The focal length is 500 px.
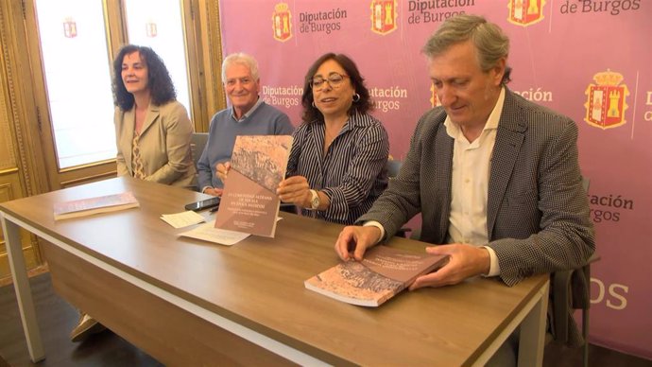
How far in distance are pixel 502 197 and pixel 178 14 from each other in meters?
3.71

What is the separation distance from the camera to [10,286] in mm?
3459

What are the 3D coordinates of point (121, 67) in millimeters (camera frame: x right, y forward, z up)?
(-1273, 3137, 721)

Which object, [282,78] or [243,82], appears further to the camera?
[282,78]

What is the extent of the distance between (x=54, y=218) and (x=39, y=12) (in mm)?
2231

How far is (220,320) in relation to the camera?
1277 millimetres

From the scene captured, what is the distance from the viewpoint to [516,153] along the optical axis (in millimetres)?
1531

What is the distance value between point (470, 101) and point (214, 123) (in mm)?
1826

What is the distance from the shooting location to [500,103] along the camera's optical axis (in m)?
1.60

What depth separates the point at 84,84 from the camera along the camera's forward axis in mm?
3957

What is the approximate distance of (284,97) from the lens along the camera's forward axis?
364 centimetres

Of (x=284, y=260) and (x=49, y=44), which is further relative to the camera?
(x=49, y=44)

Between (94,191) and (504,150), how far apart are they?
1937 mm

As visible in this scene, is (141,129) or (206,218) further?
(141,129)

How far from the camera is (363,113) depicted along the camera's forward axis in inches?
88.3

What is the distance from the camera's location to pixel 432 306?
3.92ft

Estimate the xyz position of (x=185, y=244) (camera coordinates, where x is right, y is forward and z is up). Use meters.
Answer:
(-0.48, 1.71, -0.21)

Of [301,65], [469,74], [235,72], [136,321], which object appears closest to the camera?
[469,74]

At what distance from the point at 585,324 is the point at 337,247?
102 cm

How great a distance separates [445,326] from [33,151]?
11.2 feet

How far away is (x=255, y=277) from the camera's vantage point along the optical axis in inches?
55.9

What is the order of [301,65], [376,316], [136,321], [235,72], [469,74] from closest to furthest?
[376,316]
[469,74]
[136,321]
[235,72]
[301,65]

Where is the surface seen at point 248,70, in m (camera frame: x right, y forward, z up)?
(-0.43, 2.77, 0.62)
